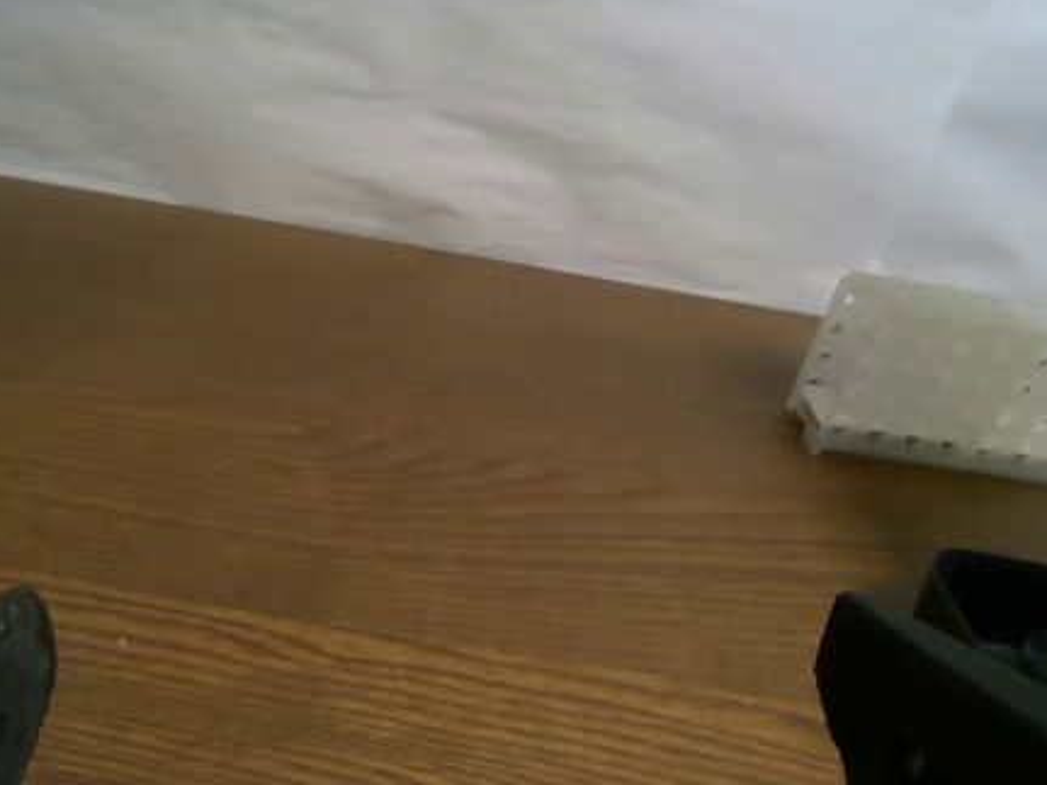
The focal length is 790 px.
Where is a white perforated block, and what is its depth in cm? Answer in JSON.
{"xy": [958, 380], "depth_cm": 44.2}
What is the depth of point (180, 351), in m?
0.461
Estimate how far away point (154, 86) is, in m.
0.602
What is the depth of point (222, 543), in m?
0.339
